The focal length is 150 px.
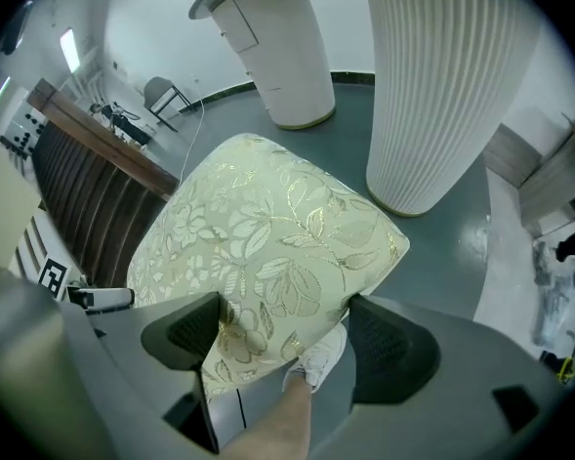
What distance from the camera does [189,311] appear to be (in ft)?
0.186

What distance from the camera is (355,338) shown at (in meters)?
0.070

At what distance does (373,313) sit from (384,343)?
14 mm

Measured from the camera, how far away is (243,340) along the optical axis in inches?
3.01

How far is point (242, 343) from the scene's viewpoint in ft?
0.249

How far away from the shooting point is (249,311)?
0.264 ft

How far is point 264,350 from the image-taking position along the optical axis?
0.236ft

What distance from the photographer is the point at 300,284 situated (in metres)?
0.078

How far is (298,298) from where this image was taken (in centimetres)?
7.7

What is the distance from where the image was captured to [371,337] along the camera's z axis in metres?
0.059

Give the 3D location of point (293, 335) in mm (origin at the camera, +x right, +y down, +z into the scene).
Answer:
(4, 58, 72)

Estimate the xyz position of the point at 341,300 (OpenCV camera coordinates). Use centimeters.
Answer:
(2.8, 3.7, 7.3)

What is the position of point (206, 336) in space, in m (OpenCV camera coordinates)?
(-0.044, 0.060, 0.067)

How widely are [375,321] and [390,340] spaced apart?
12mm
